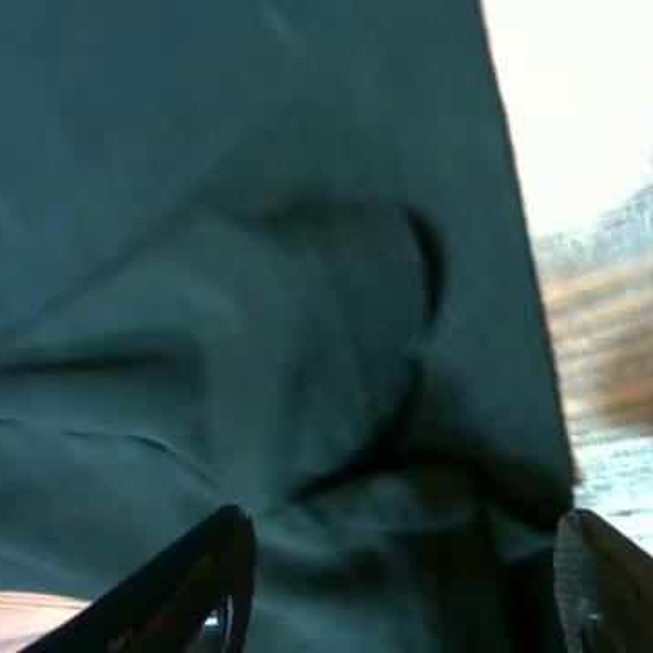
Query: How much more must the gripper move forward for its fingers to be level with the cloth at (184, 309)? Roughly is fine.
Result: Around 3 in forward.
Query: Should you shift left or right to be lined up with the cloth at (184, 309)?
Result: Left, judging by the image.
